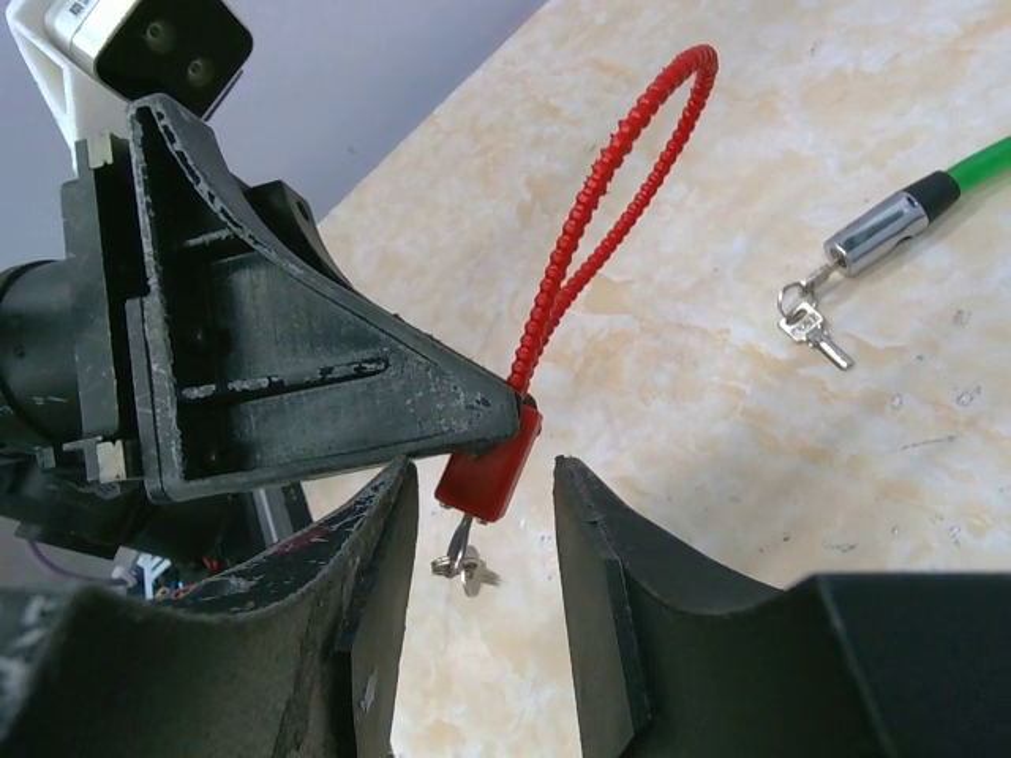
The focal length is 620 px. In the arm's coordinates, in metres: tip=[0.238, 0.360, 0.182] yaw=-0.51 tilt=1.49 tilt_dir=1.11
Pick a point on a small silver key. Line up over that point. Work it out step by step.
Small silver key: pixel (806, 324)
Going straight down, the gripper lands at: (500, 476)
Offset right in the image: about 0.085 m
Offset up in the image: about 0.125 m
Image right, in the arm's axes = (cos(yaw), sin(yaw)) = (cos(-0.51), sin(-0.51)) = (0.873, -0.488)
Image up, in the arm's axes = (-sin(yaw), cos(yaw)) = (0.488, 0.873)
Move = offset right * image right + offset up * image up = 0.085 * (0.873, -0.488) + 0.125 * (0.488, 0.873) = (0.135, 0.068) m
Goal = tip + move = (0.238, 0.360) + (0.135, 0.068) = (0.373, 0.428) m
Length of the move = sqrt(0.135^2 + 0.068^2) = 0.151 m
Already lined up (within 0.02 m)? 0.151 >= 0.02, so no
